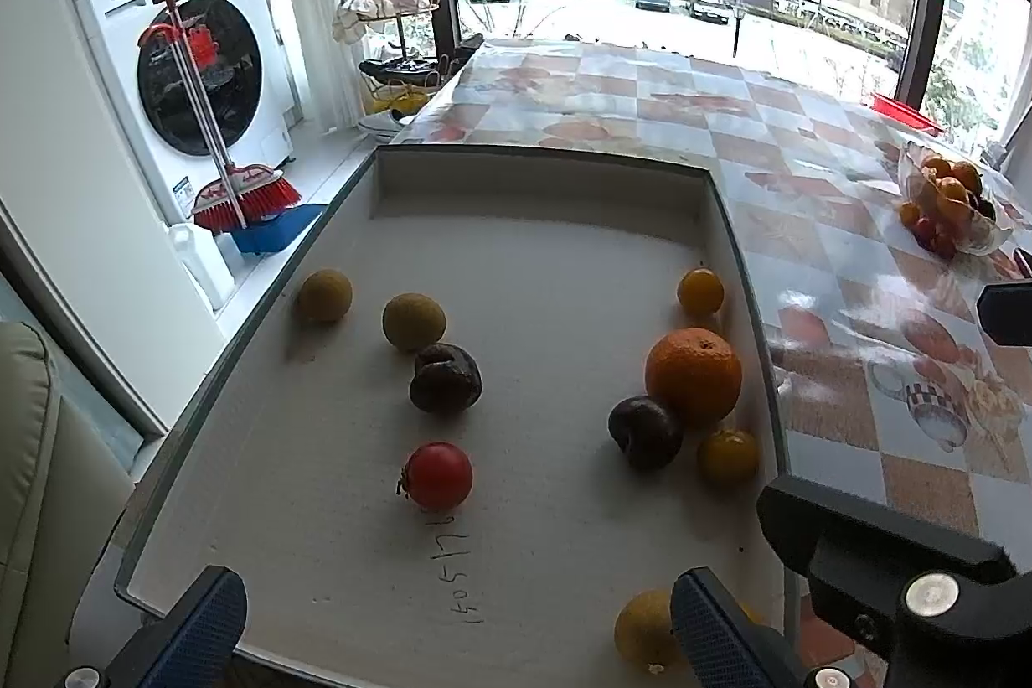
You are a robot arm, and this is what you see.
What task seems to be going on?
Picking or sorting fruit
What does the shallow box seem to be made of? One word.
Cardboard
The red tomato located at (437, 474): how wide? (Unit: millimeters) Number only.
24
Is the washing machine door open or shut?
The washing machine door is shut.
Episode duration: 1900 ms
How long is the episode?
The episode lasts 1900 ms.
